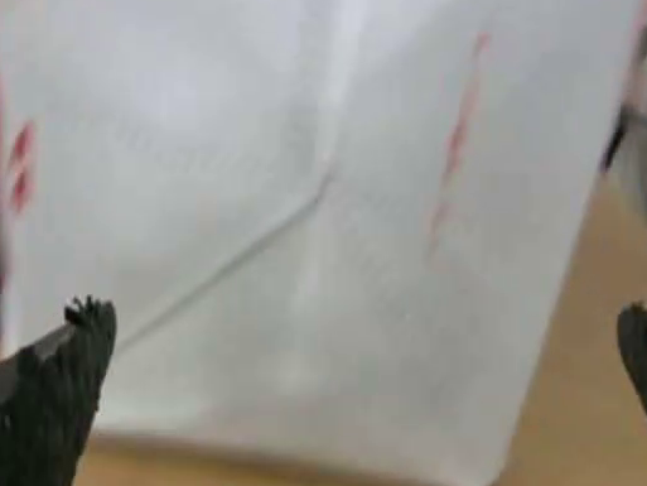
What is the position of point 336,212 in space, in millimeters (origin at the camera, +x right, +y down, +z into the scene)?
(4, -7, 211)

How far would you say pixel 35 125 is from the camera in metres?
0.21

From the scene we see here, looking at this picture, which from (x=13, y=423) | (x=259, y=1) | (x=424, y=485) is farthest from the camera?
(x=424, y=485)

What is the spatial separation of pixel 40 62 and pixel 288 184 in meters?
0.09

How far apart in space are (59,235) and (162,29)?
0.07 m

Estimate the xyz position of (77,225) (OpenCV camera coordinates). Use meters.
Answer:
(-0.086, -0.004, 0.214)

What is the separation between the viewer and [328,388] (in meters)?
0.23

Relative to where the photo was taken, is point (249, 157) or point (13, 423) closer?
point (13, 423)

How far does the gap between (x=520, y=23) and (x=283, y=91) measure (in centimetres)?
7.7

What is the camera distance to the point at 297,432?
232 millimetres

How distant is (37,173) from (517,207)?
6.56 inches

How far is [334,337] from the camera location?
22.2cm

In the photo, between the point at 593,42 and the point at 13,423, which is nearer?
the point at 13,423

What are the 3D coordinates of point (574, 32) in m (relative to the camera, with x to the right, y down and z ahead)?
(0.081, -0.051, 0.205)

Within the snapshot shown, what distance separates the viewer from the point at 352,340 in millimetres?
223

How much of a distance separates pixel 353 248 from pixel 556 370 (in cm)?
21.4

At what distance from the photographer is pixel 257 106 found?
0.20 meters

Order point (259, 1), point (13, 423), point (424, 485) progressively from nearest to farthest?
1. point (13, 423)
2. point (259, 1)
3. point (424, 485)

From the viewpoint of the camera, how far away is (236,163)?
0.21 metres

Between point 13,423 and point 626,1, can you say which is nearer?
point 13,423

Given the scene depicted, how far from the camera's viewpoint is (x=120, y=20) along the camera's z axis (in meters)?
0.20

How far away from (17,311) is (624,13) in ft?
0.74

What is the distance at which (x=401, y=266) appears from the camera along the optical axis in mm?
217
